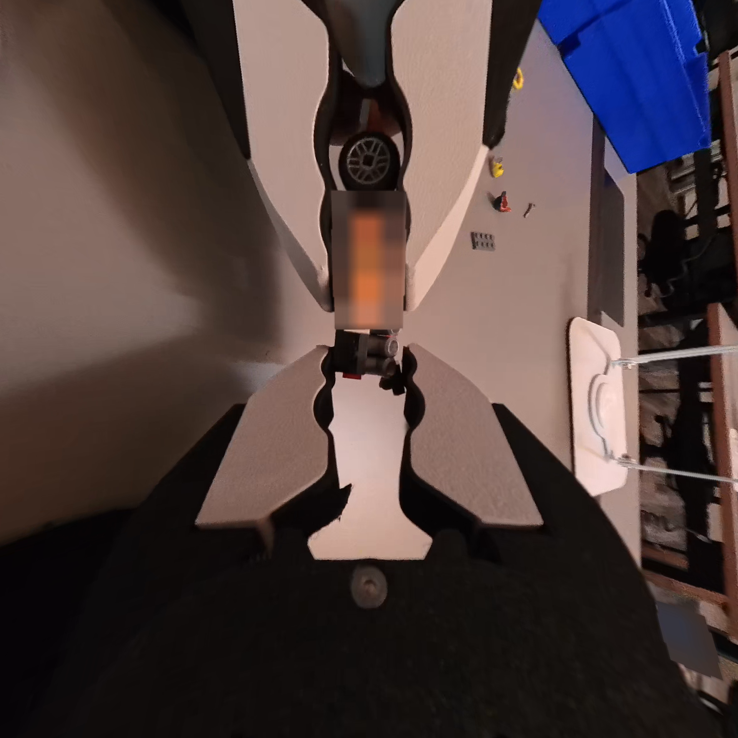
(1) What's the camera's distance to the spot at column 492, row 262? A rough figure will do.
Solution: The depth is 31 cm.
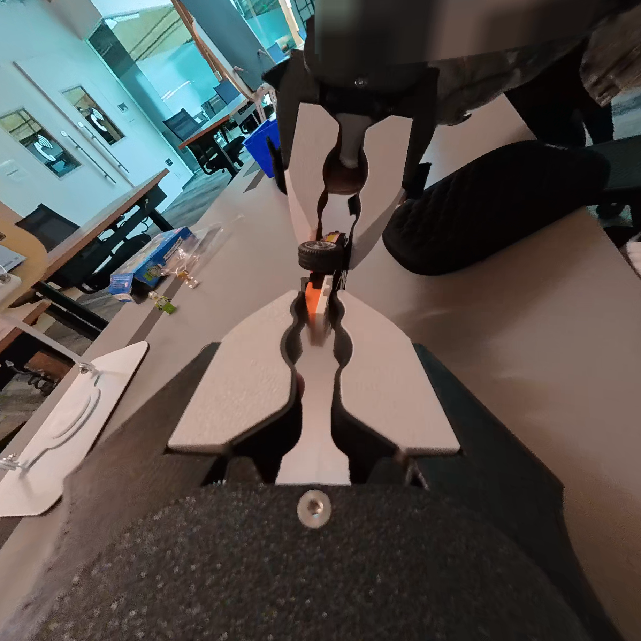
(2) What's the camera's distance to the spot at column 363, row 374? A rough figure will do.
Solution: The depth is 8 cm.
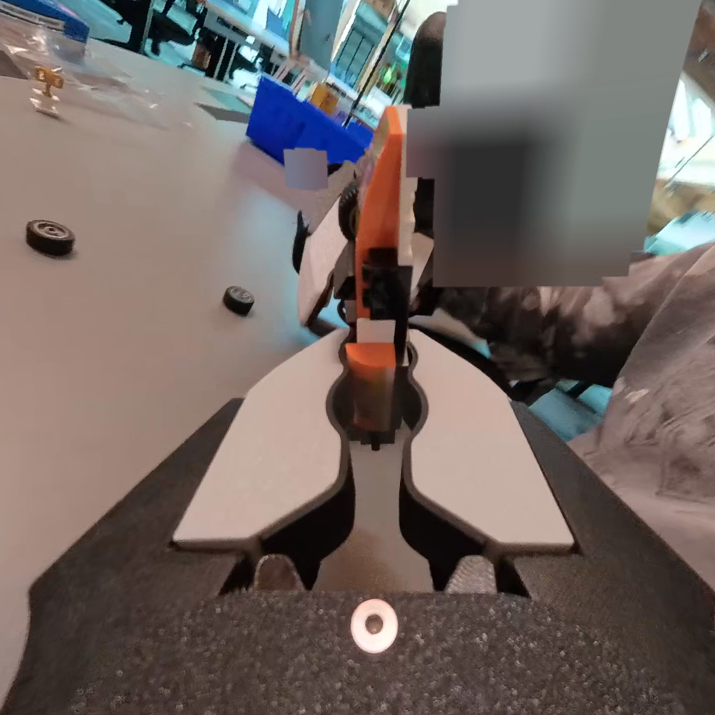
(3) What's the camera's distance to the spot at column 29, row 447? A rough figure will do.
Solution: The depth is 15 cm.
